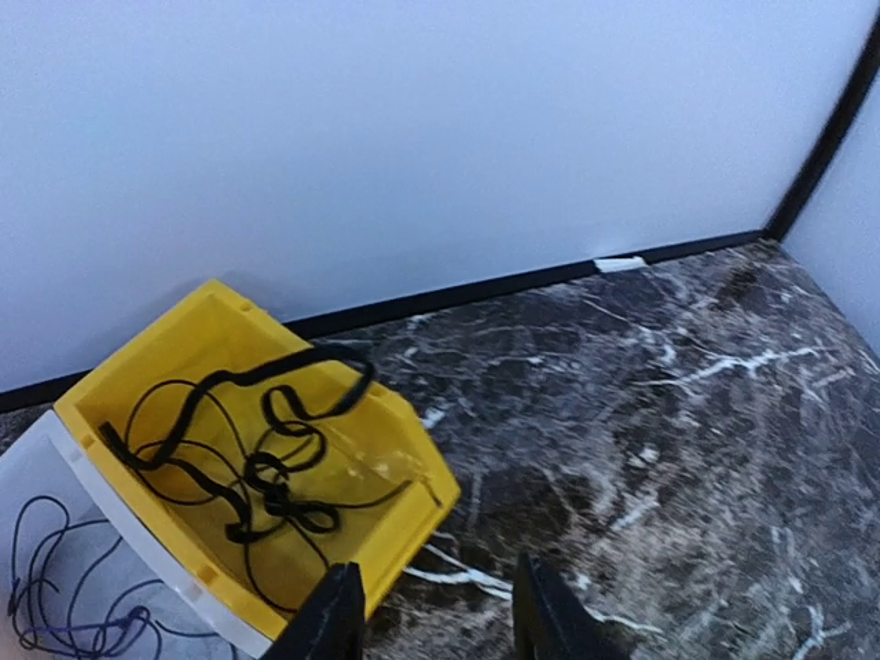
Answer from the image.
1. Determine the axial distance between the fingertips and the yellow bin near column 222, row 308.
(a) 0.078 m (b) 0.166 m
(b)
2. What is the separation between the fingertips and the white bin near column 151, row 539?
(a) 0.136 m (b) 0.083 m
(a)
3. Where does the yellow bin near column 222, row 308 sit laterally compared with the fingertips?
(a) 0.118 m left (b) 0.118 m right
(a)
